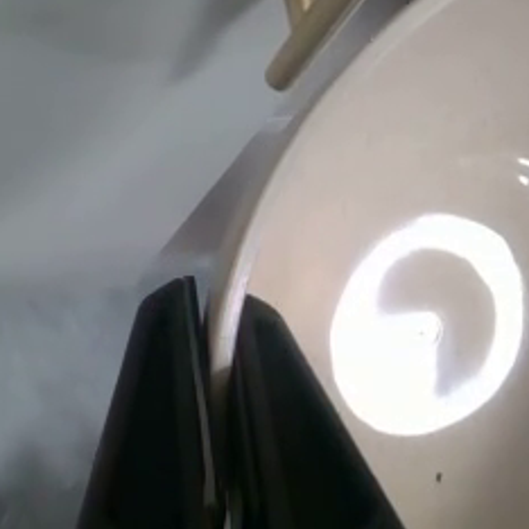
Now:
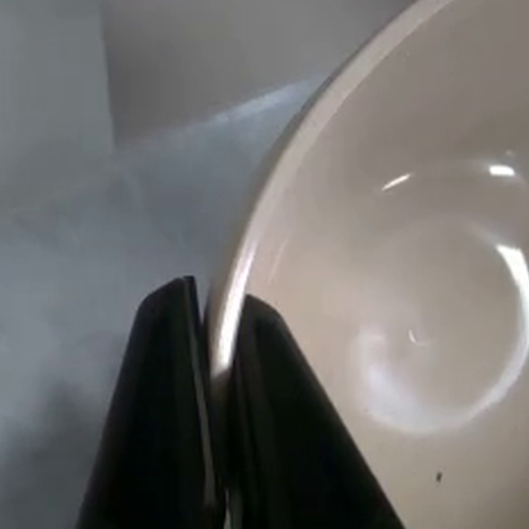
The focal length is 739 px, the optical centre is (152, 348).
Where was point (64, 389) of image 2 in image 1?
[37, 449]
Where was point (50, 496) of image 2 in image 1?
out of view
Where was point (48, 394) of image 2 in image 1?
[18, 451]
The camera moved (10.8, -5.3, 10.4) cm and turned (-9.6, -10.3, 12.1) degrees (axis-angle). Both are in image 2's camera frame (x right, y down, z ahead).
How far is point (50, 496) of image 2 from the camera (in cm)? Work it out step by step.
In image 1: out of view, so can't triangulate
Estimated depth ~ 68.5 cm
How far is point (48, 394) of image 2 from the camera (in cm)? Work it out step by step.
In image 1: (18, 451)
Lens distortion: small
Without the rotation = (18, 451) rotated by (9.6, 10.3, -12.1) degrees = (163, 338)
Parallax in x = 163 - 48 = 115 px
Pixels from centre = 163 - 152 = 11 px
Depth = (focal length * move right - pixels from centre * move ahead) / parallax = (739 * 10.8 - 11 * 10.4) / 115 = (7981.2 - 114.4) / 115 = 7866.8 / 115 = 68.4 cm
